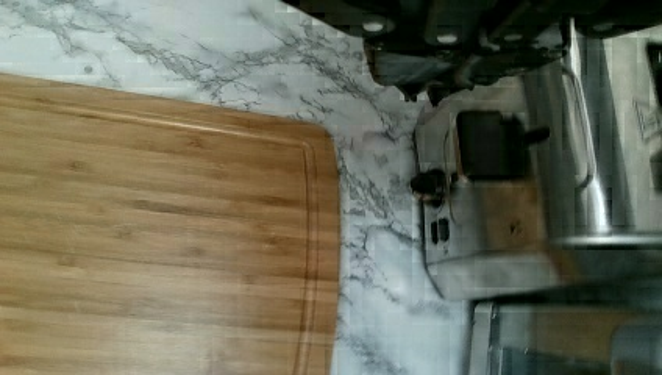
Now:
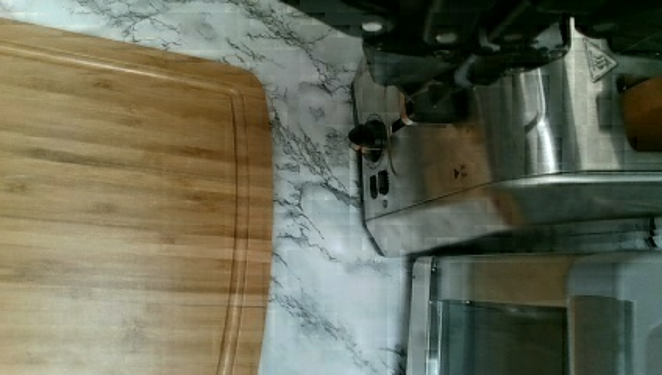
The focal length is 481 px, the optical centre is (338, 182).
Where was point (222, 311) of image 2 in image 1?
[294, 348]
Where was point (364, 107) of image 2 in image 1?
[426, 156]
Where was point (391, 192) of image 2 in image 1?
[451, 240]
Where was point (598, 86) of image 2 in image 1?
[648, 148]
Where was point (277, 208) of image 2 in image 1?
[343, 251]
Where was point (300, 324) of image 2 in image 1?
[363, 362]
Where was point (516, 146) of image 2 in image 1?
[568, 206]
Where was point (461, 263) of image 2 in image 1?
[522, 311]
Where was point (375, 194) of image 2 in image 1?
[436, 240]
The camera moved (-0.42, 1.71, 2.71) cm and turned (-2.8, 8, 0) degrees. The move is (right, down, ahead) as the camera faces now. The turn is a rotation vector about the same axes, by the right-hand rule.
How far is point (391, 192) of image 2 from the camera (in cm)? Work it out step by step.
In image 1: (451, 240)
Lens distortion: small
Without the rotation = (451, 240) rotated by (2.8, -8, 0) degrees = (382, 215)
Disparity in y = 215 − 192 = 23 px
Pixels from centre = 215 − 182 = 33 px
Depth = (focal length × move down − pixels from centre × move ahead) / disparity = (481 × 1.71 − 33 × 2.71) / 23 = (822.51 − 89.43) / 23 = 733.08 / 23 = 31.9 cm
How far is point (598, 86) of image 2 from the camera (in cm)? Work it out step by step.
In image 1: (648, 148)
Lens distortion: small
Without the rotation = (648, 148) rotated by (2.8, -8, 0) degrees = (561, 128)
Disparity in y = 128 − 86 = 42 px
Pixels from centre = 128 − 182 = -54 px
Depth = (focal length × move down − pixels from centre × move ahead) / disparity = (481 × 1.71 − (-54) × 2.71) / 42 = (822.51 − (-146.34)) / 42 = 968.85 / 42 = 23.1 cm
